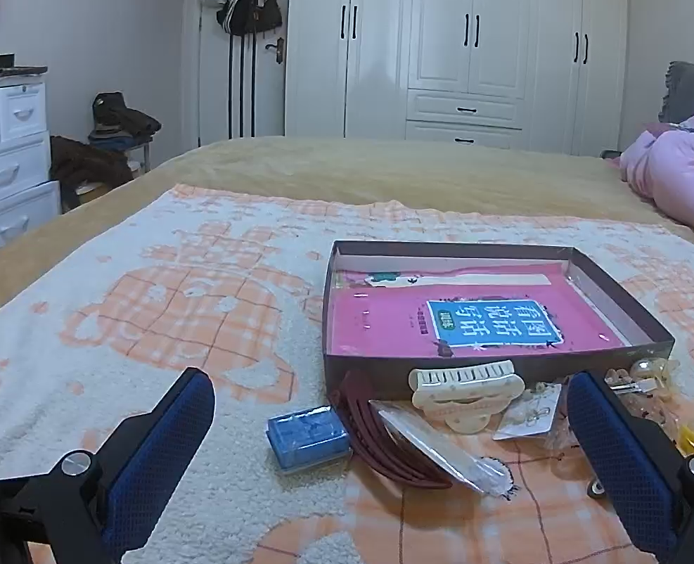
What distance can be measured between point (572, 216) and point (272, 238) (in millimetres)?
572

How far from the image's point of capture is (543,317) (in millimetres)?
409

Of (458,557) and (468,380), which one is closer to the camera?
(458,557)

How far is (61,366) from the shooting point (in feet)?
0.997

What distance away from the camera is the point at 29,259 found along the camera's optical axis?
0.484m

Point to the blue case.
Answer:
(309, 436)

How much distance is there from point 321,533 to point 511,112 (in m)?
2.896

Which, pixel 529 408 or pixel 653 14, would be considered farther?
pixel 653 14

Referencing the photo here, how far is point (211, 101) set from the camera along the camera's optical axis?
3.154 meters

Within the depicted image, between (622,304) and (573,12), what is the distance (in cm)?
288.2

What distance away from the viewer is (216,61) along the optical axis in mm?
3013

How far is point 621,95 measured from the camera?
7.960 feet

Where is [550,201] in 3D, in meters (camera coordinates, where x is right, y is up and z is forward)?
(0.459, 0.180, 0.896)

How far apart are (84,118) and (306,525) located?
2.502 metres

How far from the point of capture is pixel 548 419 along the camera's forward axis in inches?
9.72

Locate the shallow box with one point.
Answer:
[642, 301]

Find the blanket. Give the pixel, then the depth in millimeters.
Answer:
(178,315), 397 millimeters

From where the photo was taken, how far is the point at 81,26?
67.19 inches

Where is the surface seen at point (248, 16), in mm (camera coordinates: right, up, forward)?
(-788, 1970, 2765)

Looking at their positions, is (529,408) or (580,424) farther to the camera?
(529,408)
